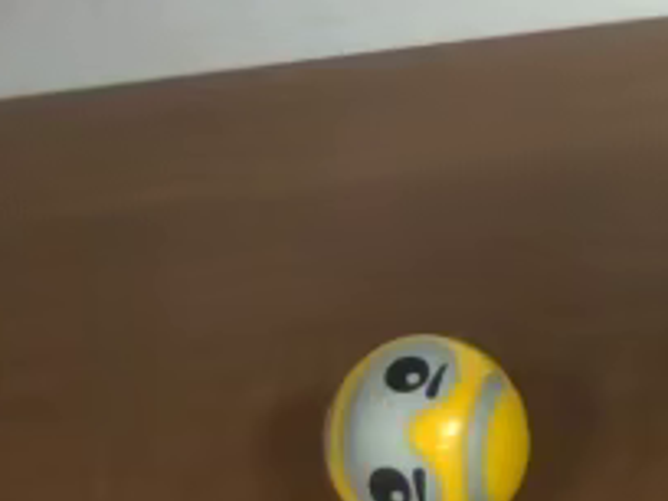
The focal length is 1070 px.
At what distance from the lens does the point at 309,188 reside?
1.664 feet

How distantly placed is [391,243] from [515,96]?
147 millimetres

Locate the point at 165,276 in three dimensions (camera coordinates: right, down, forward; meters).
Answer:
(-0.071, 0.011, 0.462)

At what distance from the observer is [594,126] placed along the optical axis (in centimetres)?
51.3

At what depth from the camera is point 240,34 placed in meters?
0.635

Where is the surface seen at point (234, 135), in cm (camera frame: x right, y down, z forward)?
(-5.2, -6.2, 56.9)

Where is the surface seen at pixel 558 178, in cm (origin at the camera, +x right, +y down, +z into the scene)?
(10.3, -3.3, 47.9)

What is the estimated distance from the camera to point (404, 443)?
0.927 feet

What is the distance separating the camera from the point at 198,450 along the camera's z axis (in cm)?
36.6

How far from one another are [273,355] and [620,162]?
7.49 inches

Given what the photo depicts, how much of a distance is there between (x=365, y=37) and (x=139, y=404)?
31.5 centimetres

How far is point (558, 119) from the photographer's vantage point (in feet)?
1.724

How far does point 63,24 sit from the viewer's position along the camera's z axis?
637 millimetres

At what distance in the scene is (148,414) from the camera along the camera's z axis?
1.271 ft

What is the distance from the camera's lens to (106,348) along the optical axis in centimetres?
42.5
